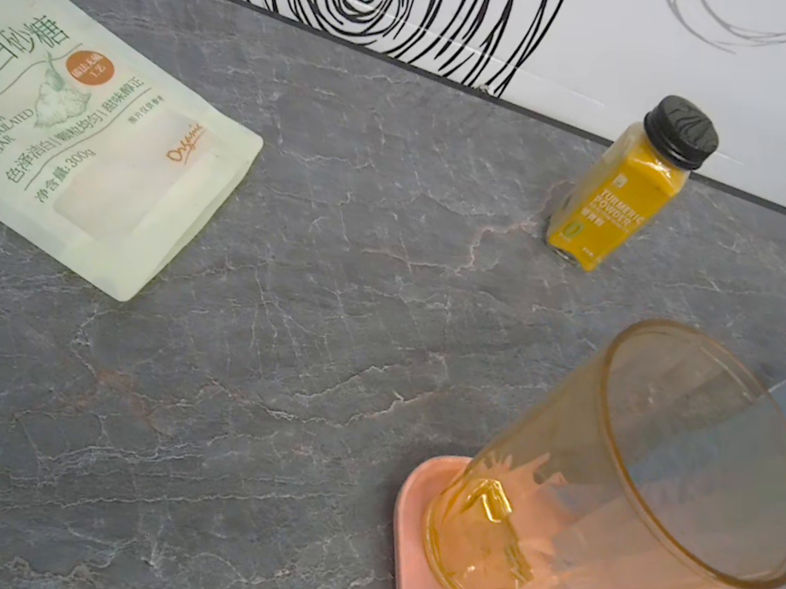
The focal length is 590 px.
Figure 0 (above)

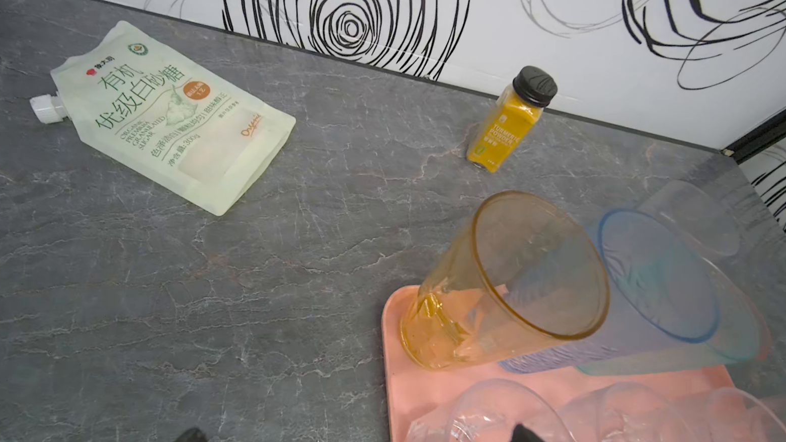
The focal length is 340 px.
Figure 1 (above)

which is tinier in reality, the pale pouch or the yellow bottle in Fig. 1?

the yellow bottle

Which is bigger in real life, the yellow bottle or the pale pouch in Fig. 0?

the pale pouch

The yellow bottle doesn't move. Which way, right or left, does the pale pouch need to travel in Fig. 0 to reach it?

right

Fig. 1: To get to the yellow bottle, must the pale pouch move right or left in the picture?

right

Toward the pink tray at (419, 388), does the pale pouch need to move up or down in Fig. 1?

down

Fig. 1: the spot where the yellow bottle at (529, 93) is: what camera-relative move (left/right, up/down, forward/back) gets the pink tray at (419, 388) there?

12.1 centimetres to the right, 25.2 centimetres up, 6.2 centimetres forward

